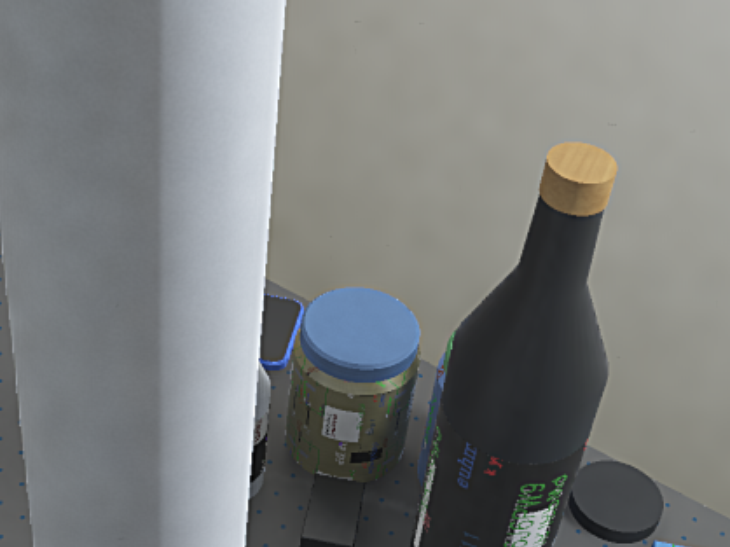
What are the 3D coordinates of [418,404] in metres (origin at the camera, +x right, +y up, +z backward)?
(0.035, -0.087, -0.844)

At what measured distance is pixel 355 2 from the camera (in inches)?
47.66

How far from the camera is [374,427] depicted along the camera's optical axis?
0.747 meters

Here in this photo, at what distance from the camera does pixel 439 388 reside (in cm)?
73.1

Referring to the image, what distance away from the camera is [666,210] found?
1143 mm

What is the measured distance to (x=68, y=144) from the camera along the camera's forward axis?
0.780ft

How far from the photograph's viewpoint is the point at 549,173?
0.541m

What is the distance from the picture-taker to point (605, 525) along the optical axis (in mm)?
768

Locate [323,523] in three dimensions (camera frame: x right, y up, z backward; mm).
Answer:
(-24, -145, -732)

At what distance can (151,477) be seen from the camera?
0.987 feet
